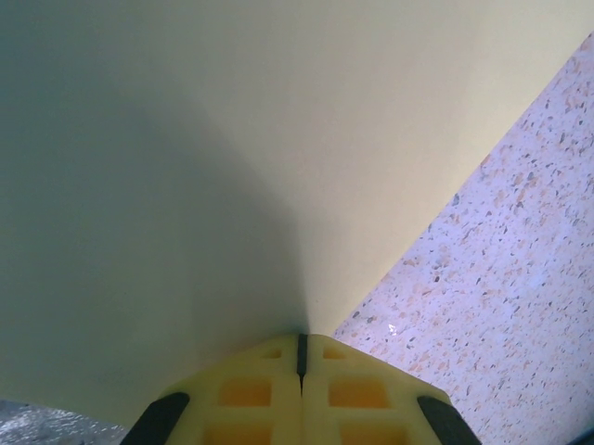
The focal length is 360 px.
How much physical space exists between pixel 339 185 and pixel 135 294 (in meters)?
0.047

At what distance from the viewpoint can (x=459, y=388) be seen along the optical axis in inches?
5.80

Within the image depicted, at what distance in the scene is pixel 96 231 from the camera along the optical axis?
0.199 ft

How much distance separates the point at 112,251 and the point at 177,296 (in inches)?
0.62

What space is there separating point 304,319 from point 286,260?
0.75 inches

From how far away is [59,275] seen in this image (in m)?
0.061

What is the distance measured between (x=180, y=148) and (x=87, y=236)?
0.021 metres

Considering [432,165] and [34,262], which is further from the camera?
[432,165]

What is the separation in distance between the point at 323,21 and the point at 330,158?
0.026 meters

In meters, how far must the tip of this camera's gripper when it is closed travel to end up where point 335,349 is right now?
0.016

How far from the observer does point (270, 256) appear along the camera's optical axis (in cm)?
7.9

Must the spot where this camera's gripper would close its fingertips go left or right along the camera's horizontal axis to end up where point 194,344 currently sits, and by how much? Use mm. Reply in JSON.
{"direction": "left", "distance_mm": 24}

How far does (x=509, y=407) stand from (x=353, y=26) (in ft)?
0.653

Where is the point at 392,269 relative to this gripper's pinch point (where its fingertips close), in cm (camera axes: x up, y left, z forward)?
(2.1, -2.5, 0.6)

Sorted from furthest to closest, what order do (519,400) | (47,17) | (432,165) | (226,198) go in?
1. (519,400)
2. (432,165)
3. (226,198)
4. (47,17)

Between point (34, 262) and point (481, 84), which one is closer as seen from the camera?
point (34, 262)

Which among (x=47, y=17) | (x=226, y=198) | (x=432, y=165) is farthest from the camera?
(x=432, y=165)

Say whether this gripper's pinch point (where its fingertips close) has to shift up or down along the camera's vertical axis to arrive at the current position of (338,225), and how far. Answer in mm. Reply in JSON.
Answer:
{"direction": "up", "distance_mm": 33}

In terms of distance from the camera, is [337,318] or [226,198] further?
[337,318]

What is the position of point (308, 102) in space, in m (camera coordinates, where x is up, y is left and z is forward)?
(0.023, -0.002, 0.069)

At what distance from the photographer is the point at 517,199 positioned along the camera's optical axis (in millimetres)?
115

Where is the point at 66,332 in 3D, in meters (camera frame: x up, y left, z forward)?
(-0.020, 0.042, 0.065)

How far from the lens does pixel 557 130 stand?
0.111 meters

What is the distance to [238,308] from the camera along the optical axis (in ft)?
0.263

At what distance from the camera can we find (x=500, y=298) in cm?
13.4

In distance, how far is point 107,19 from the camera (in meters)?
0.050

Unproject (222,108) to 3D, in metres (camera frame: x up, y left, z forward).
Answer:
(0.020, 0.013, 0.062)
